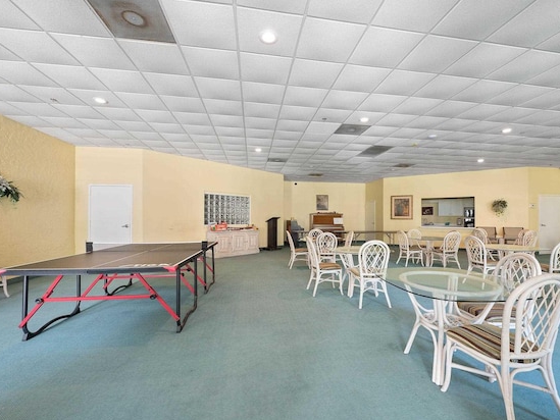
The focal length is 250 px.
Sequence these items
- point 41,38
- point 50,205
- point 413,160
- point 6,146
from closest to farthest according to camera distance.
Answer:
point 41,38, point 6,146, point 50,205, point 413,160

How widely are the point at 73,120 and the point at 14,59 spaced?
6.68ft

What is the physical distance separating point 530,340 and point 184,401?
91.2 inches

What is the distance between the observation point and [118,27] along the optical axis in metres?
2.46

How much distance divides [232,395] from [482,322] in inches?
78.0

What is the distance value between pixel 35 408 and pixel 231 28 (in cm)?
330

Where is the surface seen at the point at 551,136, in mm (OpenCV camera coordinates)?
(5843, -1592, 4932)

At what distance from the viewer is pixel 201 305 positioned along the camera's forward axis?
359cm

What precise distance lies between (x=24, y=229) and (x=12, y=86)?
9.57 feet

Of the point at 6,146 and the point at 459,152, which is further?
the point at 459,152

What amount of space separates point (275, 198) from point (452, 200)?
23.7 feet

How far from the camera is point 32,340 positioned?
2735mm

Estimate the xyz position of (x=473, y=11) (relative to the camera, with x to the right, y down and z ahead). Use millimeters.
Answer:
(1665, -1701, 2008)

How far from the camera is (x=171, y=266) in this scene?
2504mm

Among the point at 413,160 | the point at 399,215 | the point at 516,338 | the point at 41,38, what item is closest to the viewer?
the point at 516,338

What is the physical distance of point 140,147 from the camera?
655 centimetres

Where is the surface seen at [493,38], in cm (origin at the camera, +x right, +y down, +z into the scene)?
(210, -169, 229)

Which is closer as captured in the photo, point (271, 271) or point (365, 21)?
point (365, 21)

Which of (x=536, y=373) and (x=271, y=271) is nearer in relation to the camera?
(x=536, y=373)

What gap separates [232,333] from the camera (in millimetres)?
2703

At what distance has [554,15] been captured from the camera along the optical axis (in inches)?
78.2

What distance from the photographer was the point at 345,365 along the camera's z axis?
207 centimetres

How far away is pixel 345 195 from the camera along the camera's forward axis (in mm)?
12289
